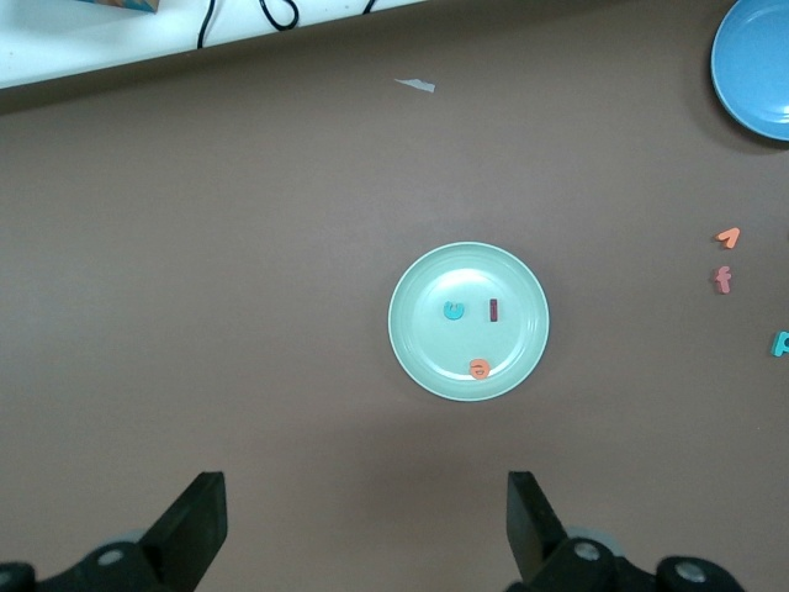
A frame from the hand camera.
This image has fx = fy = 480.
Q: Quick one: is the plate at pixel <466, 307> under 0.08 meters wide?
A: No.
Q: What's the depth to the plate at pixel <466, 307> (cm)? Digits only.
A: 60.8
